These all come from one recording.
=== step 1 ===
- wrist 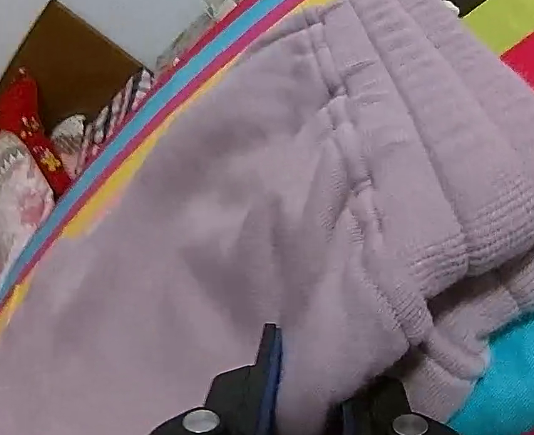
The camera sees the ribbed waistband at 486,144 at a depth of 9.2 cm.
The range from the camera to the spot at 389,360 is 8.4 cm.
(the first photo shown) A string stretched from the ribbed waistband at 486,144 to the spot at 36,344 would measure 33.3 cm.
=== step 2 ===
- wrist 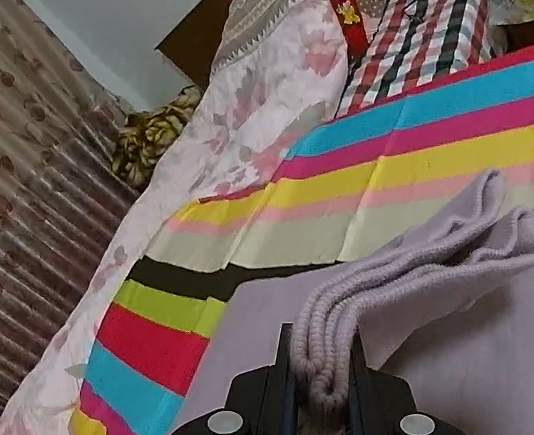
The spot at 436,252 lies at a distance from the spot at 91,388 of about 59.1 cm.
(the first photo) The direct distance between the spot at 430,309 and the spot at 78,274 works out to 25.2 cm.
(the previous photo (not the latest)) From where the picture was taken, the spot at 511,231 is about 8.4 cm away.
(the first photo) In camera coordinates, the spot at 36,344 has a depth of 30.1 cm.
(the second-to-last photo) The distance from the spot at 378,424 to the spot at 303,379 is 2.1 cm.
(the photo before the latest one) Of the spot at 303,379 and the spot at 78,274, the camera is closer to the spot at 303,379.
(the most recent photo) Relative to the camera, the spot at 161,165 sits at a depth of 150.2 cm.
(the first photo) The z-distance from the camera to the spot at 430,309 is 9.5 cm.
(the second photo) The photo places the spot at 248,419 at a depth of 7.8 cm.
